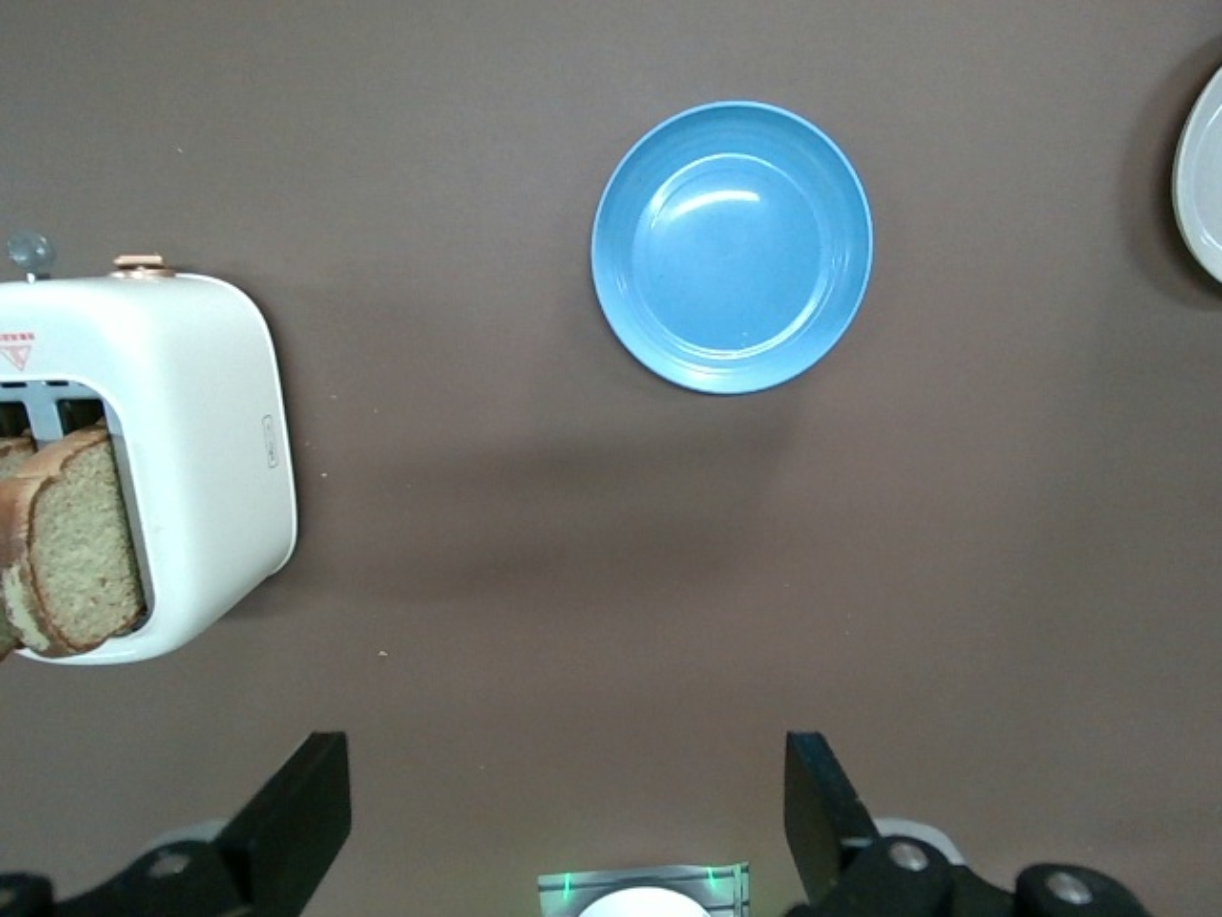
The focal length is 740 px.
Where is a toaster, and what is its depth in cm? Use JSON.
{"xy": [159, 352], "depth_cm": 40.9}
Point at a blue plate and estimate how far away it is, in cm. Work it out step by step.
Pixel: (732, 249)
Endpoints: (732, 102), (732, 392)
Size in pixels = 392 - 102 = 290 px
Physical size ≈ 19.8 cm
Depth = focal length × physical size / size in pixels = 740 × 19.8 / 290 = 50.5 cm
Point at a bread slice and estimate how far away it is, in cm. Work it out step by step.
Pixel: (69, 577)
Endpoints: (42, 449), (84, 651)
Size in pixels = √((84 - 42)² + (651 - 449)²) = 206 px
Physical size ≈ 10.6 cm
Depth = focal length × physical size / size in pixels = 740 × 10.6 / 206 = 38.1 cm
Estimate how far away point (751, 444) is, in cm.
58.1
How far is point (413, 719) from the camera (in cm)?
63.4
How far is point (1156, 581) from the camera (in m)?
0.621
